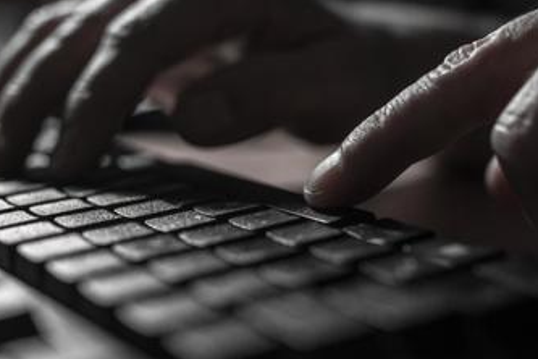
The keyboard key at (391, 304): less than 300 millimetres from camera? Reply YES or NO. YES.
How far does the camera sit from the spot at (375, 143), in mm? Reply in plain English. It's about 255 millimetres away.
closer to camera: the spot at (335, 338) or the spot at (498, 84)? Reply in plain English. The spot at (335, 338), by the look of it.
From the camera, how far is the keyboard keycap at (299, 322), in mm? Reply in plain English. Around 182 millimetres.
How much distance separates the camera from the spot at (525, 333), in mm? Reply in plain English. 189 millimetres from the camera.
what's the real distance the keyboard key at (391, 304) to the keyboard keycap at (299, 322)
In mm, please. Reply in plain English. It comes to 15 millimetres.
